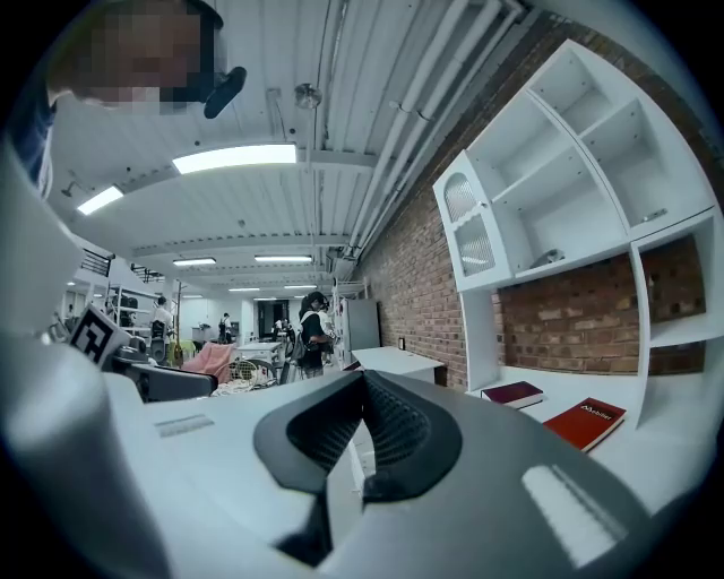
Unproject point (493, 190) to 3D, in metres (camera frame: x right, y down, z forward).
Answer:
(0.555, -0.418, 0.582)

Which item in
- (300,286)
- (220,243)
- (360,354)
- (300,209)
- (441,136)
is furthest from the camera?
(300,286)

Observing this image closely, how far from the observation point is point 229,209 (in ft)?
6.589

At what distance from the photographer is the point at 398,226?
2.001 meters

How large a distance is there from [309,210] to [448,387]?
2775mm

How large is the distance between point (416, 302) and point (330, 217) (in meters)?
1.933

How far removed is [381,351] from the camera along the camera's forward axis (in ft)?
6.798

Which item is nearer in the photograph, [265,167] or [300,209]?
[265,167]

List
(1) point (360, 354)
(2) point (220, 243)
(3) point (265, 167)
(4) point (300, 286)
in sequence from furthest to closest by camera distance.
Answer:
(4) point (300, 286) > (2) point (220, 243) > (1) point (360, 354) > (3) point (265, 167)

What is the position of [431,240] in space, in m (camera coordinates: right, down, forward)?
(0.577, -0.408, 1.419)

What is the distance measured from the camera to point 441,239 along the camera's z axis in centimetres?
129.2

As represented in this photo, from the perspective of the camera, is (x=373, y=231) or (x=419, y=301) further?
(x=373, y=231)

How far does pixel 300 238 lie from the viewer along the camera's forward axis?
305.7cm

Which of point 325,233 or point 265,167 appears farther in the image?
point 325,233

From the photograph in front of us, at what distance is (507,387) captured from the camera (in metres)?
0.549

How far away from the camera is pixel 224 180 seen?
1508 mm

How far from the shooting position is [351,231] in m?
3.132

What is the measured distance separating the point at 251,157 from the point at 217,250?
8.474 feet

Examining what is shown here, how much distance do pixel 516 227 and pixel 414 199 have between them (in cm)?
123.9

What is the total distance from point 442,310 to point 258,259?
3.312m

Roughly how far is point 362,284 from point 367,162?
233.3 cm

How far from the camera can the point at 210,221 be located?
212.0cm

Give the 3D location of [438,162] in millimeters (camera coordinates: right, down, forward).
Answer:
(617, -1059, 1203)
